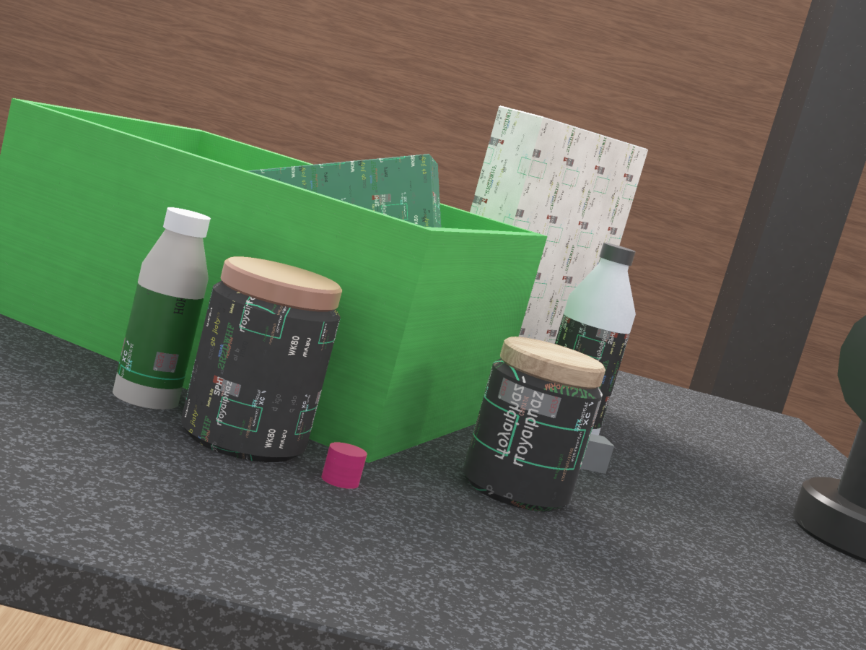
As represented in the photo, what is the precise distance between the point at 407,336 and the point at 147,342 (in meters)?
0.179

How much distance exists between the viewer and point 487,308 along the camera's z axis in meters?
0.958

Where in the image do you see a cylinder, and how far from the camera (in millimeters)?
(343,465), 762 millimeters

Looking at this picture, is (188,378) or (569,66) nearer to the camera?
(188,378)

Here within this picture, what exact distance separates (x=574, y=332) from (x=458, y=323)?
172 mm

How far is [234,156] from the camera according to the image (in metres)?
1.153

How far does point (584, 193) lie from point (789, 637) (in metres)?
0.545

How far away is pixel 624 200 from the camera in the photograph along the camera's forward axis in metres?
1.213

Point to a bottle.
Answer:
(164, 314)

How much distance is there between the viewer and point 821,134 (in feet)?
6.922

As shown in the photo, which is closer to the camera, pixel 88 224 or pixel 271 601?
pixel 271 601

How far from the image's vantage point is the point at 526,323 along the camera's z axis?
45.26 inches

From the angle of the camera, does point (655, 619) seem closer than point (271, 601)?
No

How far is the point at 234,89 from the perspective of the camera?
3.944 metres

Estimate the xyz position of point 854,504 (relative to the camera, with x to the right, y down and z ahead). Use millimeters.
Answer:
(342, 145, 955)

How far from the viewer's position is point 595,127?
3.781m

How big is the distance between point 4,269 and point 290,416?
33.1 cm

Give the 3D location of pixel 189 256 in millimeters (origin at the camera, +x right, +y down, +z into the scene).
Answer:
(-167, -47, 808)

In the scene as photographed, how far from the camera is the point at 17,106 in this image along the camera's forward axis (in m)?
0.938
